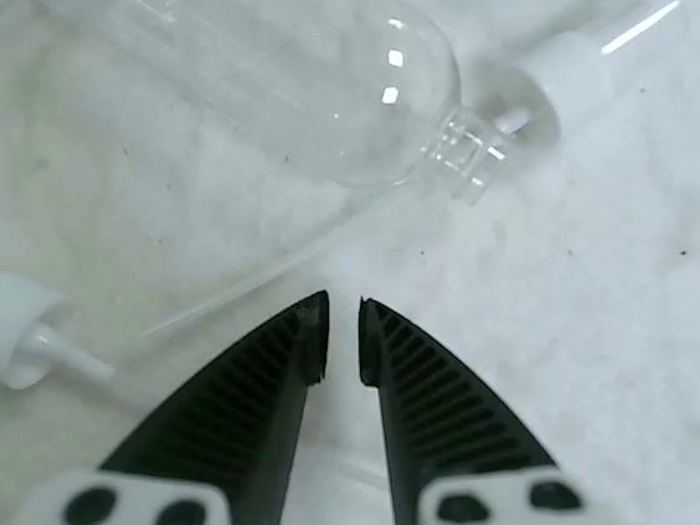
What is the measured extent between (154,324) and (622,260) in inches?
4.94

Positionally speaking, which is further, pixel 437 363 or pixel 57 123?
pixel 57 123

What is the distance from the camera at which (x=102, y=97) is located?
0.522 ft

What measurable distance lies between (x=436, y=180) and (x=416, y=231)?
0.049ft

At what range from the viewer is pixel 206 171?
0.151 metres

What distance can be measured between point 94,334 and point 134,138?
5.4 centimetres

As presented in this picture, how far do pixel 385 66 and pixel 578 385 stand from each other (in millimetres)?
98

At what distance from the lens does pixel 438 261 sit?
0.484 ft

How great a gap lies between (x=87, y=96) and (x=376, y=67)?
0.266ft

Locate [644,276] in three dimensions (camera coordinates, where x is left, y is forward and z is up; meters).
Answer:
(-0.077, 0.144, -0.004)

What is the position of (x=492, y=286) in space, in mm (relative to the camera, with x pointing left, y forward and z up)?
(-37, 146, -6)

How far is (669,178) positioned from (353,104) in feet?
0.283

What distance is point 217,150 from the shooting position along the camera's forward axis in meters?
0.152

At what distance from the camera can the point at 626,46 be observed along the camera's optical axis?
0.150 meters

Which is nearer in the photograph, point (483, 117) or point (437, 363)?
point (437, 363)

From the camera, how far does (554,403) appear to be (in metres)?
0.142

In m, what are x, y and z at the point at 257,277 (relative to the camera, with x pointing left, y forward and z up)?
(0.025, 0.153, -0.004)

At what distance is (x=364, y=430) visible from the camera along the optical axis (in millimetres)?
144

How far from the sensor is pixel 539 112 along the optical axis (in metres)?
0.143

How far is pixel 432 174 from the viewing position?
0.150 meters
